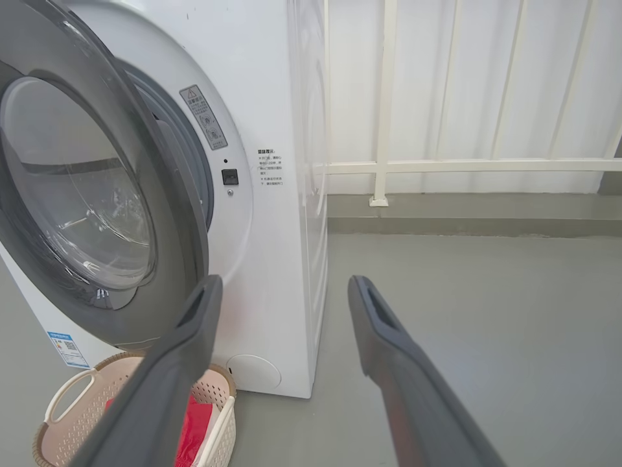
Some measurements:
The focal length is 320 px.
<question>distance camera the point at (464, 212)</question>
<answer>around 107.4 cm</answer>
<question>How much is the distance from the point at (129, 26) to the point at (241, 356)?</question>
<answer>around 48.9 cm</answer>
<question>Which is the far one, the point at (129, 26) or the point at (523, 309)?</question>
<answer>the point at (523, 309)</answer>
<question>Which one's further back, the point at (391, 98) or the point at (8, 354)?</question>
<answer>the point at (391, 98)</answer>
